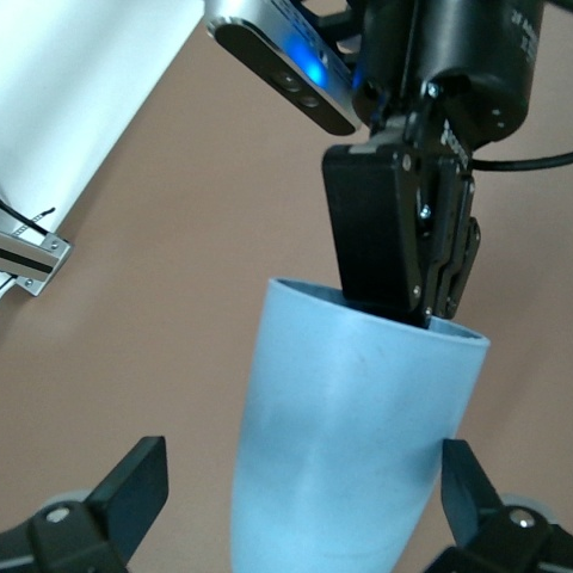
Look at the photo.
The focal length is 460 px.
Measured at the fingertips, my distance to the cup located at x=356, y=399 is 0.038 meters.
